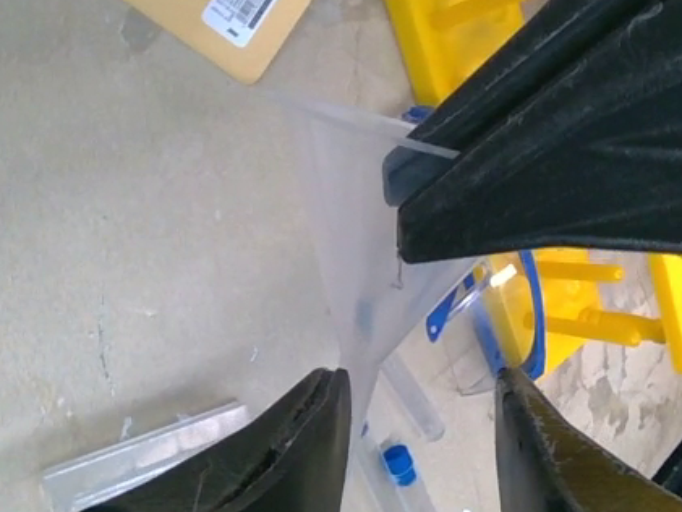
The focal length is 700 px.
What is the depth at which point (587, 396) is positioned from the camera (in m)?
0.412

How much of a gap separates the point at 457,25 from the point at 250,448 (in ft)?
0.906

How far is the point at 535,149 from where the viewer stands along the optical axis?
0.337 feet

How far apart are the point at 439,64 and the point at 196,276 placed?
0.148 metres

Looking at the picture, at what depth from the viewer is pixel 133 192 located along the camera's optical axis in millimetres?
272

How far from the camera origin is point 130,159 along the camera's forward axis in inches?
10.67

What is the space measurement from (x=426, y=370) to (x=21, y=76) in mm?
210

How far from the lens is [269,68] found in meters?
0.299

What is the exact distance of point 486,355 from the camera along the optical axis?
1.198ft

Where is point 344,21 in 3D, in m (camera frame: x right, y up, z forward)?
(0.003, 0.104, 0.316)

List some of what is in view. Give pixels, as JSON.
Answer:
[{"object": "dish", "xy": [352, 213]}]

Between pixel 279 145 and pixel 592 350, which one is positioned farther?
pixel 592 350

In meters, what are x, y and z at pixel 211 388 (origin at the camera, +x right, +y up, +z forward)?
(-0.050, -0.053, 0.288)

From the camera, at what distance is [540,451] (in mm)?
91

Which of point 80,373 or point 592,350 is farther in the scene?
point 592,350

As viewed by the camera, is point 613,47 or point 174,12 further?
point 174,12

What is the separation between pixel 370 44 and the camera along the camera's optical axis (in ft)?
1.064

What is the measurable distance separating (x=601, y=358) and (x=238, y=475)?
1.236 feet
